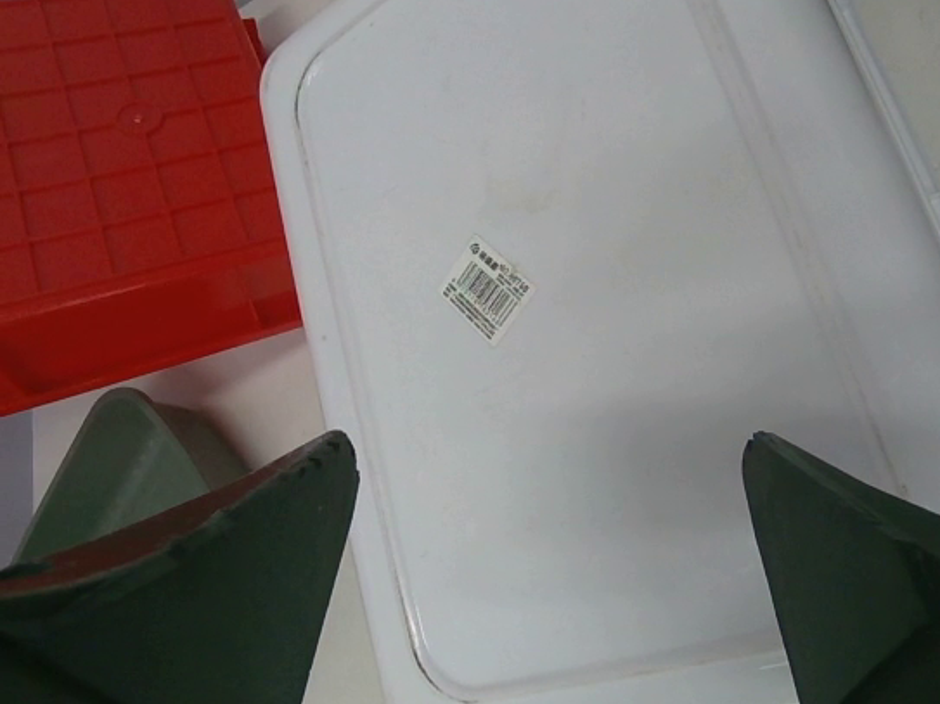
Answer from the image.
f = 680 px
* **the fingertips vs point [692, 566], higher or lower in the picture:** higher
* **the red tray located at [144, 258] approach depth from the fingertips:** 24 cm
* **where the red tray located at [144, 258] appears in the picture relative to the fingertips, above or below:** above
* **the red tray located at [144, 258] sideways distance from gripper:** left by 26 cm
